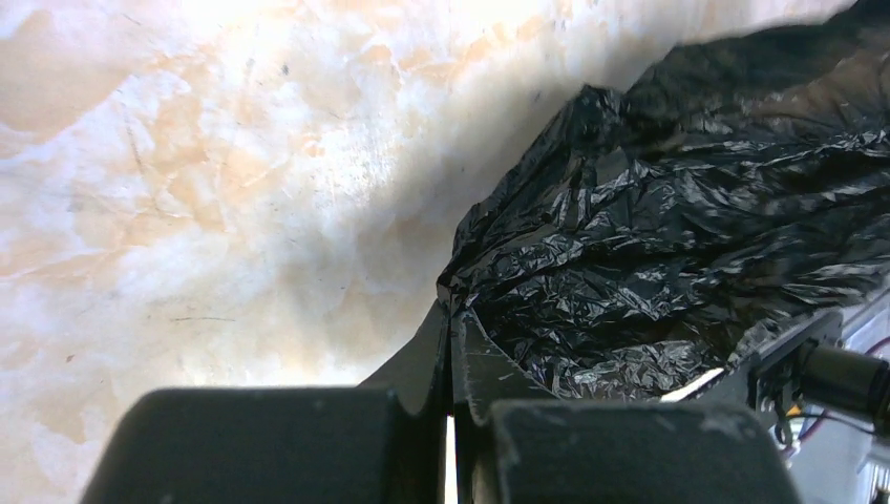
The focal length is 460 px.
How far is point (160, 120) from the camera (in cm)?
14.1
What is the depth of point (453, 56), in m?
0.196
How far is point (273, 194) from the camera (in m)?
0.163
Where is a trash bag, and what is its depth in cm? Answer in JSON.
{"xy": [681, 225], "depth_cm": 15.8}
